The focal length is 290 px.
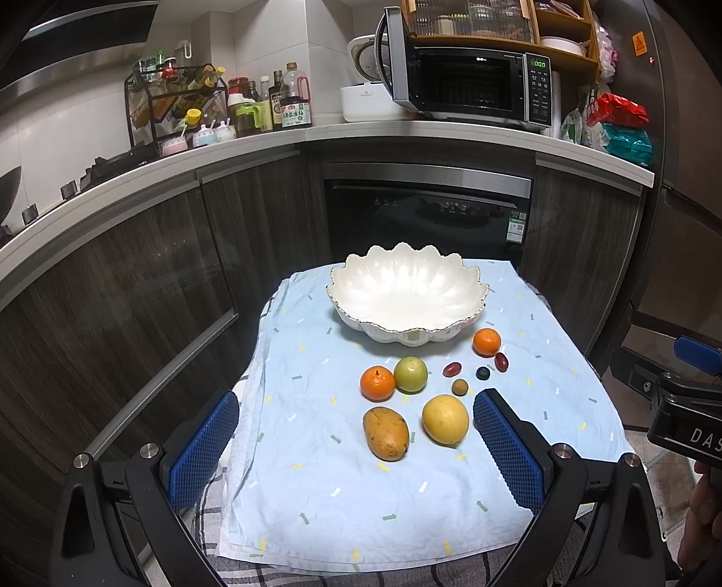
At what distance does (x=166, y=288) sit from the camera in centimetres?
46.8

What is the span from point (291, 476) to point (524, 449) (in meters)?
0.29

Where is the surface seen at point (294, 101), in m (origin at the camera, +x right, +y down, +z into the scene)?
(-0.203, -0.608, 0.737)

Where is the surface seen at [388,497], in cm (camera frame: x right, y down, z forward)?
(3.0, 21.5, 24.6)

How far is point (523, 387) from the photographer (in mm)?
353

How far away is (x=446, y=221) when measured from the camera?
728mm

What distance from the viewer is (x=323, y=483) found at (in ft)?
0.86

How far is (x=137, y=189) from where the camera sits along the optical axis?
1.146ft

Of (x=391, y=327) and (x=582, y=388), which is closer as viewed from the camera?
(x=582, y=388)

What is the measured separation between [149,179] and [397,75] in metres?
0.51

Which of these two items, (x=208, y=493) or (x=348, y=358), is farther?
(x=348, y=358)

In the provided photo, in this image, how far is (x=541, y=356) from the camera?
39.2cm

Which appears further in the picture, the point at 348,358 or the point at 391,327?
the point at 391,327

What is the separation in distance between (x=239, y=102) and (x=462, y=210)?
2.704 feet

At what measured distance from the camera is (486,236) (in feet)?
2.29

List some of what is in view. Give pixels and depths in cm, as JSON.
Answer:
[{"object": "mango", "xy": [386, 434], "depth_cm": 28.5}, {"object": "built-in oven", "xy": [425, 216], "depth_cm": 74.8}, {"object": "empty white scalloped bowl", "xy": [408, 296], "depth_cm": 56.1}, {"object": "light blue cloth", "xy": [313, 496], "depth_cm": 24.9}, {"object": "green apple", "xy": [411, 375], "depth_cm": 35.9}, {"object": "lemon", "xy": [446, 420], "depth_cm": 28.2}]

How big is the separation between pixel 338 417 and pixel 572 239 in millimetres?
692

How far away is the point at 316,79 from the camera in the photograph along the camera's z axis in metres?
0.76
